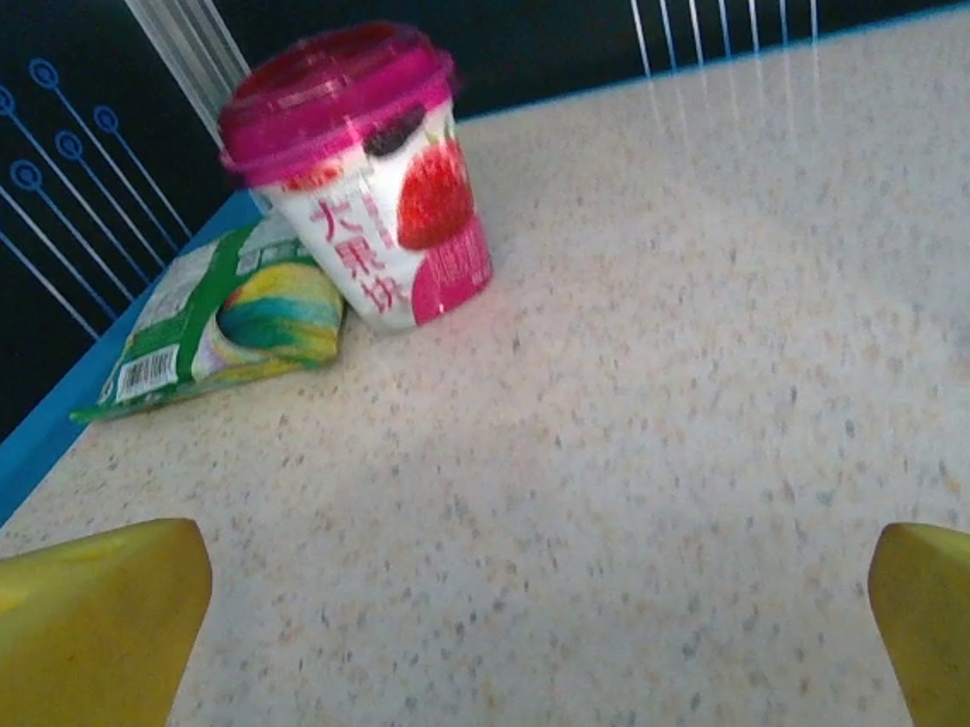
alignment offset from the gripper's centerline to the pink-capped container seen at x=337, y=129 = 0.070 m left, then 0.025 m up.
the pink-capped container forward distance from tips along the approach axis = 0.168 m.
